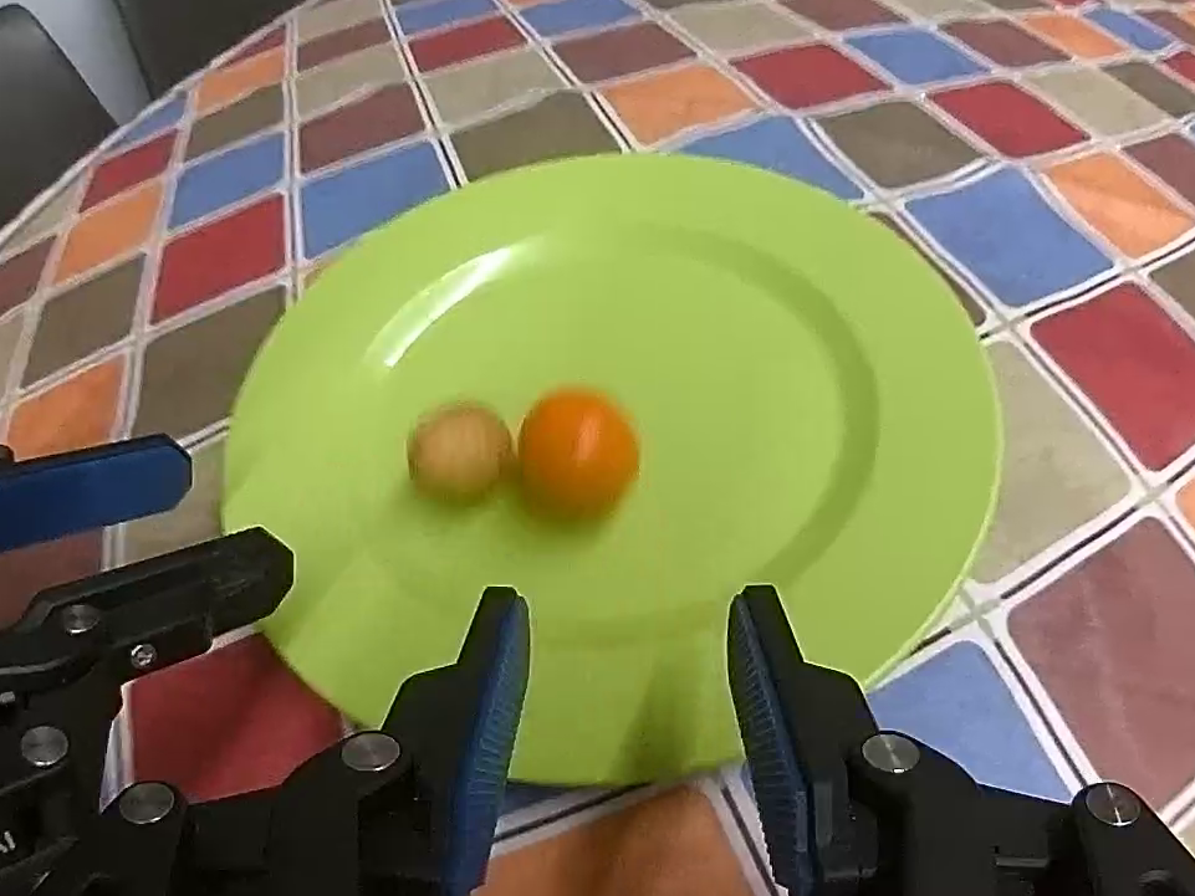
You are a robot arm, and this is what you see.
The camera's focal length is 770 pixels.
> If this picture were projected onto a translucent screen, which side would the green plate at (x=800, y=378) be on for someone watching from behind it: right or left?
Left
> If this photo were placed immediately to the right of another photo, would the green plate at (x=800, y=378) be closer to the join than to this photo's outer edge?
No
